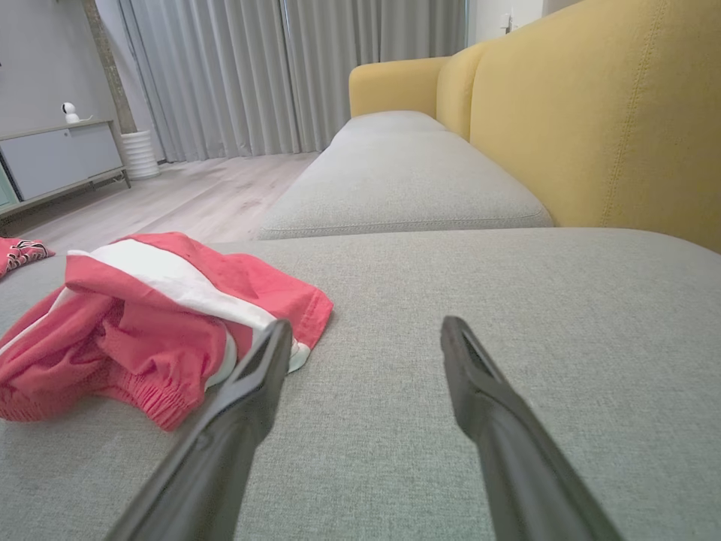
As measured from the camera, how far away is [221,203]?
223.7 centimetres

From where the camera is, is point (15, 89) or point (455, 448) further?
point (15, 89)

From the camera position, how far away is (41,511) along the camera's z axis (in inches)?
6.99

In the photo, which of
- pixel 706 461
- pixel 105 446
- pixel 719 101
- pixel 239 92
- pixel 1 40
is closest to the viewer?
pixel 706 461

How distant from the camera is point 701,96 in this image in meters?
0.482

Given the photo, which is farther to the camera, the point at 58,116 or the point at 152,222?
the point at 58,116

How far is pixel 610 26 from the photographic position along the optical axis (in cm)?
55.0

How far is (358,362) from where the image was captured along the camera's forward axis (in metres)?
0.249

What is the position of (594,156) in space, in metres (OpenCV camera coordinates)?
(0.363, -0.177, 0.582)

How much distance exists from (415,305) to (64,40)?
3767 mm

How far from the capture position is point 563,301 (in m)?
0.301

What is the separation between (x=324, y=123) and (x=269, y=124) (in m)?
0.540

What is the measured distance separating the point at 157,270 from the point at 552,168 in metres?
0.716

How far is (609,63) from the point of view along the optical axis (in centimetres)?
54.2

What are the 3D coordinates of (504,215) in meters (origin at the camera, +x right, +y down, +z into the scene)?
(0.247, -0.094, 0.644)

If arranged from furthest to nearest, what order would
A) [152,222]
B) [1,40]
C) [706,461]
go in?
[1,40], [152,222], [706,461]

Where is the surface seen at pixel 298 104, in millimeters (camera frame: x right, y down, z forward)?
(-594, -1591, 3672)

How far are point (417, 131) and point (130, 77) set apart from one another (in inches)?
128.28

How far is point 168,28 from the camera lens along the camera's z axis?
346.1 cm

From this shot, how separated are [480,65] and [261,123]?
2821 millimetres

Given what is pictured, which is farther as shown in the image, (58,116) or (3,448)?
(58,116)

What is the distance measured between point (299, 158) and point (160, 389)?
11.566 feet

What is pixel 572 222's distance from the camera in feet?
2.109
